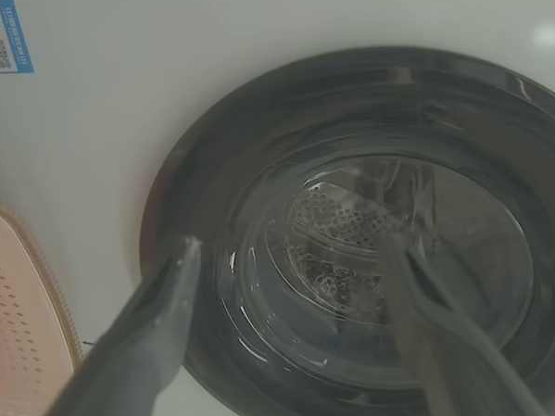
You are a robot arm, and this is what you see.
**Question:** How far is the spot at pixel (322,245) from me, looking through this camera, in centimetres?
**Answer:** 49.6 centimetres

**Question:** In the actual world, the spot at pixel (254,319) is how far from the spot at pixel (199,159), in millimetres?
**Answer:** 201 millimetres

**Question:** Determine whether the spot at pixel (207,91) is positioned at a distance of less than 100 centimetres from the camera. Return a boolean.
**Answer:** true

